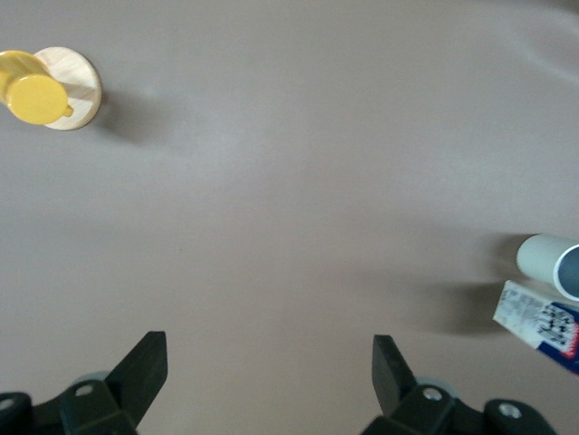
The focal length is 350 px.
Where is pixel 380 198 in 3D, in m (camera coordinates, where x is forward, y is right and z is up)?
(0.575, 0.144, 0.037)

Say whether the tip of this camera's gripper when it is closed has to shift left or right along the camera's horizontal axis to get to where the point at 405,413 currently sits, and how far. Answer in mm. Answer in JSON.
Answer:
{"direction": "right", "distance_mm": 41}

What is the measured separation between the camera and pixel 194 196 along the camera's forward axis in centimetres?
59.0

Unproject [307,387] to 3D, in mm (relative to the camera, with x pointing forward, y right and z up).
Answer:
(623, 26, -296)

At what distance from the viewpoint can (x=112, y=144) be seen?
0.586 m

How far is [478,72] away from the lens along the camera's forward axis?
0.543 m

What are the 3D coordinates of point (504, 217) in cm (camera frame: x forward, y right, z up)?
(56.9, 34.6, 0.6)

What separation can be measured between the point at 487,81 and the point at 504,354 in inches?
17.94

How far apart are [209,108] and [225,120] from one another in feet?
0.107

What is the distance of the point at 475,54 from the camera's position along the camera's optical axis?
54.0cm

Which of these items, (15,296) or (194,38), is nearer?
(194,38)

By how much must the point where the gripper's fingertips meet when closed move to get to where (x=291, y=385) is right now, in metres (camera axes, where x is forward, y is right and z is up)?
(0.460, 0.009, -0.231)

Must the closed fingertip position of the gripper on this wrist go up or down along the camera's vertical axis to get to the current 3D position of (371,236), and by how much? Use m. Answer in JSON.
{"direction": "up", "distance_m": 0.038}

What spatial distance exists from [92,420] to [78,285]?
0.631 metres

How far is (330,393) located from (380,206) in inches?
13.53

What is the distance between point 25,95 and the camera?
0.426 metres

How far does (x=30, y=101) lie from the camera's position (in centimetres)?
43.1

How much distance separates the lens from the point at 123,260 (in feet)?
2.003

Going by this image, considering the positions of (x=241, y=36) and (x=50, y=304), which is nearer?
(x=241, y=36)

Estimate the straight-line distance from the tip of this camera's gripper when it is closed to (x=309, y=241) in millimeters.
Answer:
429

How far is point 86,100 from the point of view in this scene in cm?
56.8

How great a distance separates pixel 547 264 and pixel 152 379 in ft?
1.816

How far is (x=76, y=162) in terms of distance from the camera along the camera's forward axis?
0.592 metres

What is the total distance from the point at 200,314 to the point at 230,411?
19.3 cm
